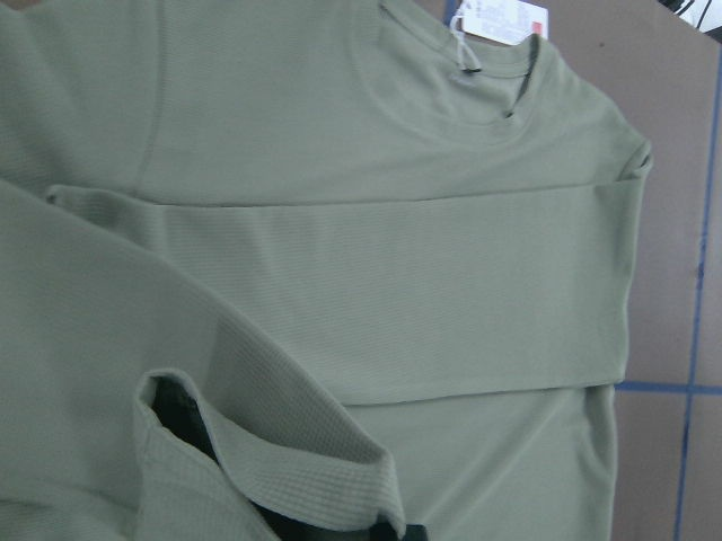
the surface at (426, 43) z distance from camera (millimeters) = 405
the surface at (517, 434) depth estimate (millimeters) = 450
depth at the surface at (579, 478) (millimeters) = 494
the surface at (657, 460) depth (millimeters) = 558
